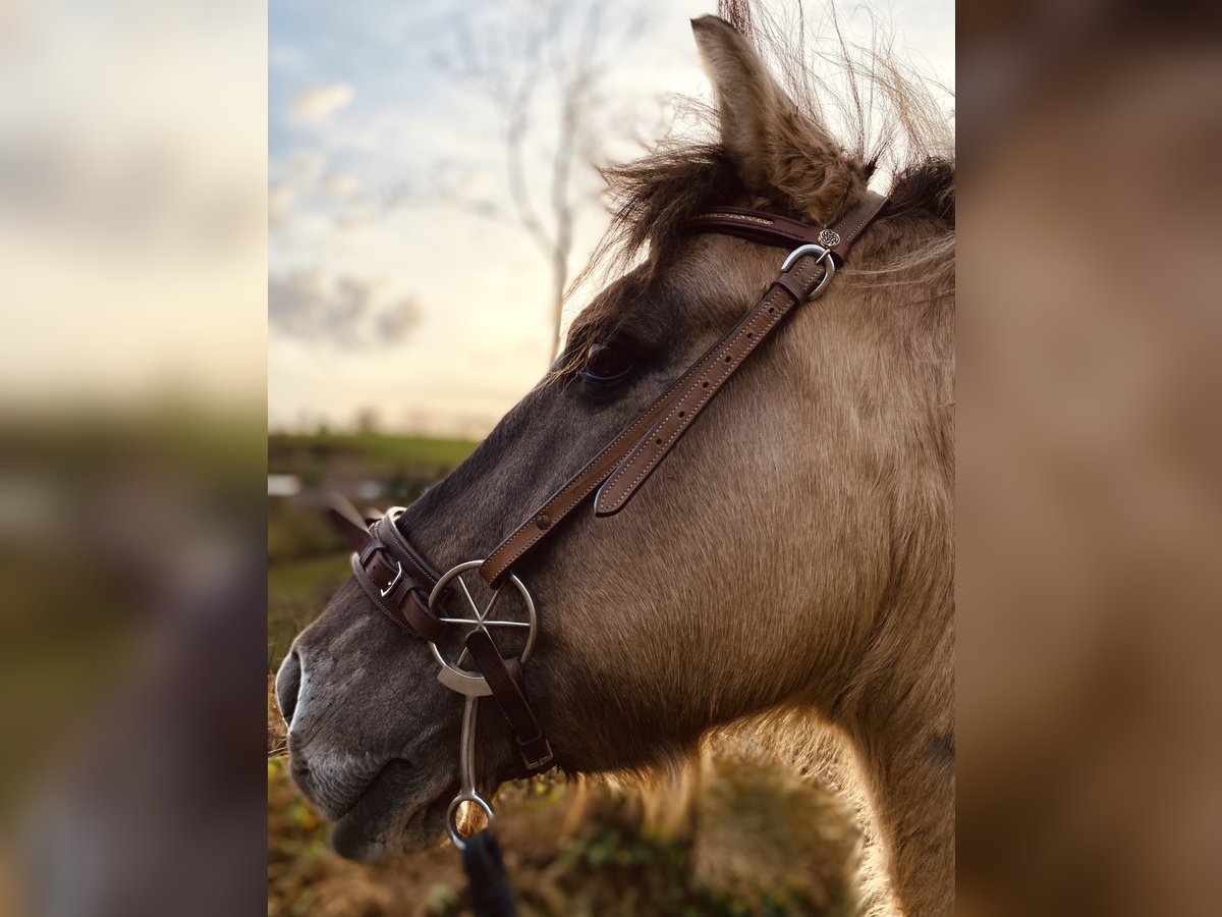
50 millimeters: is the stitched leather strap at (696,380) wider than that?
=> Nope
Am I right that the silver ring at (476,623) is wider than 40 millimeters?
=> Yep
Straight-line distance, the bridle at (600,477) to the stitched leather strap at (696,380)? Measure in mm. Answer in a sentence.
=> The vector from the bridle at (600,477) to the stitched leather strap at (696,380) has a length of 88 millimeters.
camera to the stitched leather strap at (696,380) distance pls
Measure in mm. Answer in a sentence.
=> Looking through the camera, the stitched leather strap at (696,380) is about 642 millimeters away.
